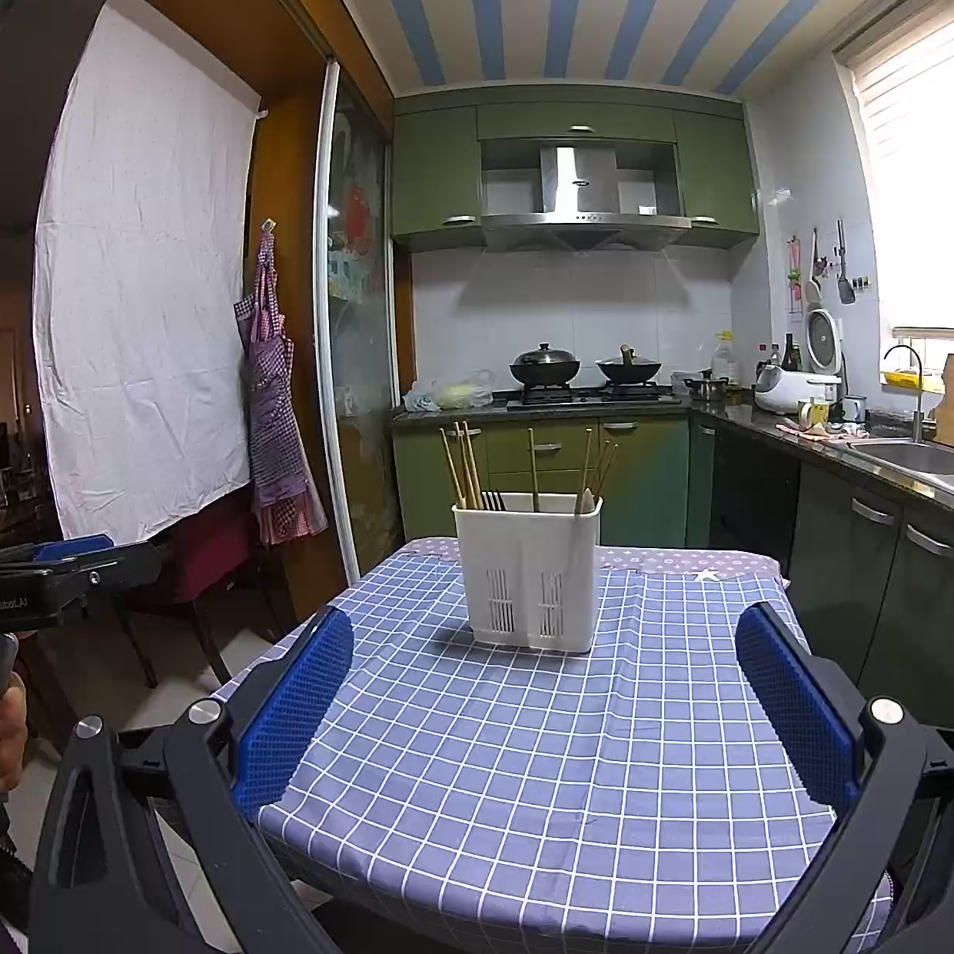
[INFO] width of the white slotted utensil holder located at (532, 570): 0.14 meters
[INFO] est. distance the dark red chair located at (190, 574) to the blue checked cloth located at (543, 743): 1.35 meters
